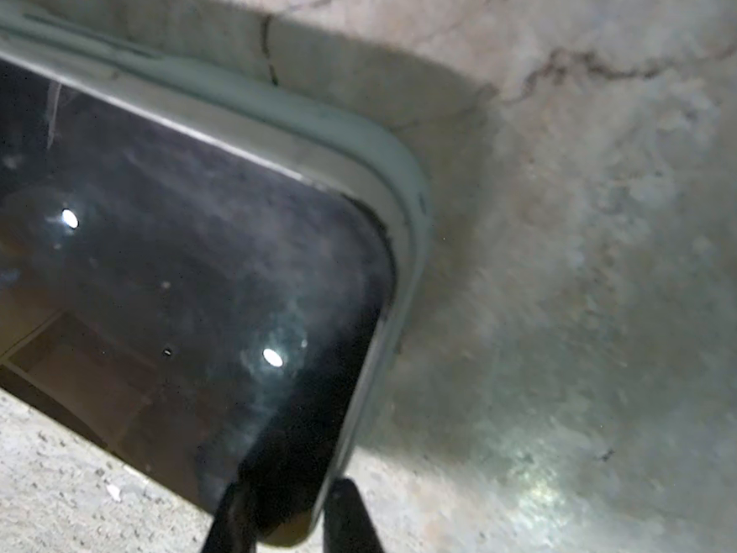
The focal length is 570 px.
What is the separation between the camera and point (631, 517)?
10.4 cm

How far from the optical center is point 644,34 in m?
0.065

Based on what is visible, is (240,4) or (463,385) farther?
(463,385)

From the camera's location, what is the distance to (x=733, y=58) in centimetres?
6.5

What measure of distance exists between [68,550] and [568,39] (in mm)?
174

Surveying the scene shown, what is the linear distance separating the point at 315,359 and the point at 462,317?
24 millimetres

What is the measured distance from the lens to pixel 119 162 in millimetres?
73

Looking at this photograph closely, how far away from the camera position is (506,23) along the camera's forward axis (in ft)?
0.220

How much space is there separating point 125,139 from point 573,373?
7.1cm

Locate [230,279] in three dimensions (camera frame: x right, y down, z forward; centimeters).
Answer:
(-1.9, 0.0, 7.8)

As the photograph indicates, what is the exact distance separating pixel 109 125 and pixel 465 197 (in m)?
0.049

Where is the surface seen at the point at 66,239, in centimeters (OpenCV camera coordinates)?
(-4.8, -0.5, 8.4)

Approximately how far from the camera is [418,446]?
0.350 ft

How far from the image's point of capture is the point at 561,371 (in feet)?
0.301

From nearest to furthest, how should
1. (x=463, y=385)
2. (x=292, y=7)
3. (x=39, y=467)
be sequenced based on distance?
(x=292, y=7) < (x=463, y=385) < (x=39, y=467)

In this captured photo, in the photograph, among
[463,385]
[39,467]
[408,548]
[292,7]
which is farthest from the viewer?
[39,467]

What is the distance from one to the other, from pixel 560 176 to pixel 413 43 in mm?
24

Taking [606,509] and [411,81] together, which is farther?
[606,509]

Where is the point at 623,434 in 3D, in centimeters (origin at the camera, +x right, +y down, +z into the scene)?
(3.7, 2.1, 9.5)

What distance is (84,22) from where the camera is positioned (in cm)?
7.7

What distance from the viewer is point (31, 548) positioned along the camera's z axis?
0.167m

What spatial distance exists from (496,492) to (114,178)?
80 mm

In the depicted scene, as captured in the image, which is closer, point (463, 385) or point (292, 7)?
point (292, 7)
